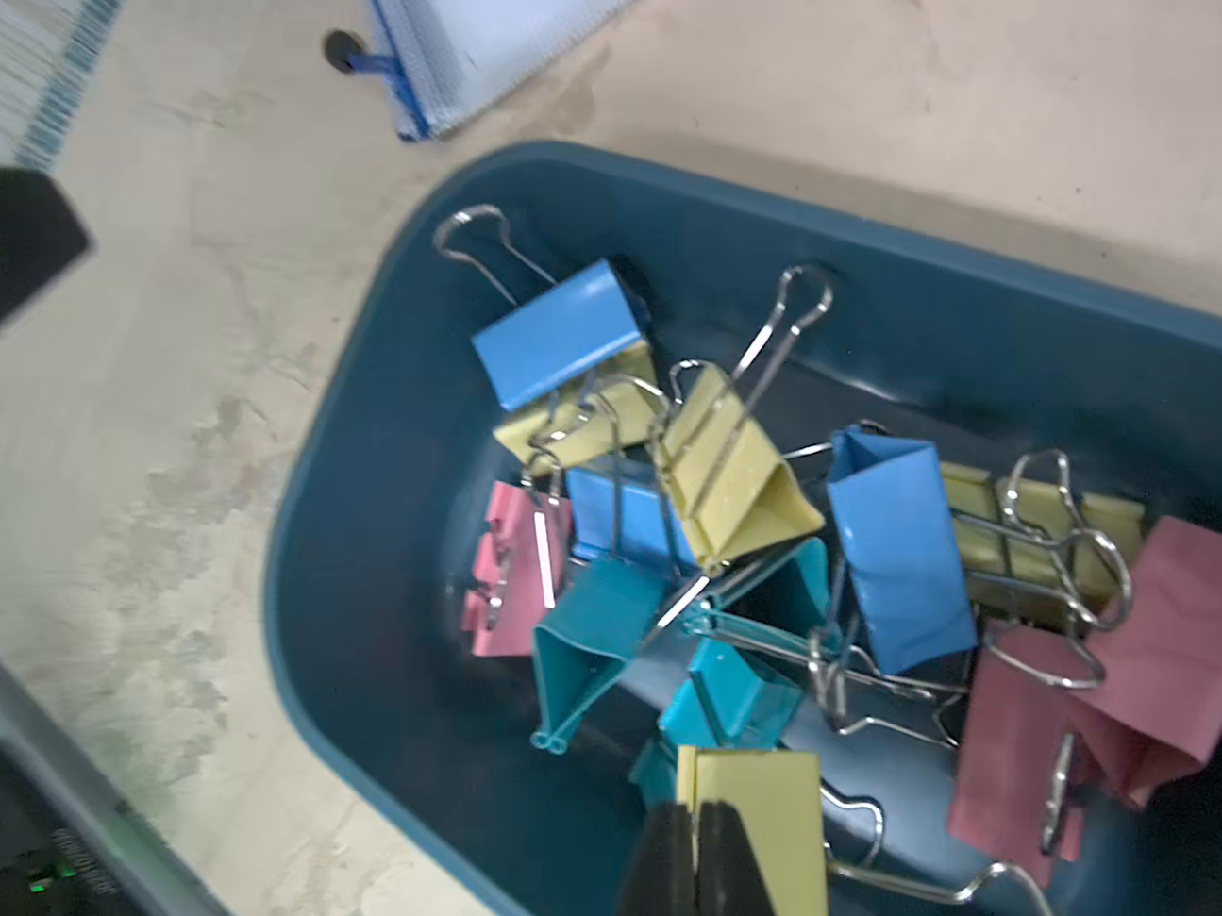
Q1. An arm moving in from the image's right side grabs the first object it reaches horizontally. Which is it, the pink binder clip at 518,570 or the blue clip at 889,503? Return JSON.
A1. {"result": "the blue clip"}

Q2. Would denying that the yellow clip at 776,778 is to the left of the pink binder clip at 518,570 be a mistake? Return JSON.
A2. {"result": "no"}

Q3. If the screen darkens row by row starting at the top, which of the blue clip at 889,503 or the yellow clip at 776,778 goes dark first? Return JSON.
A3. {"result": "the blue clip"}

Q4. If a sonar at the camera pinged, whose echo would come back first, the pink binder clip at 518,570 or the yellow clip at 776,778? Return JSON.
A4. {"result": "the yellow clip"}

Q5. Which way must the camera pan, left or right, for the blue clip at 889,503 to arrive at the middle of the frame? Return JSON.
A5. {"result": "right"}

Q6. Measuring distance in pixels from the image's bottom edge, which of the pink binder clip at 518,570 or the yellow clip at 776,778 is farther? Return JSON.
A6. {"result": "the pink binder clip"}

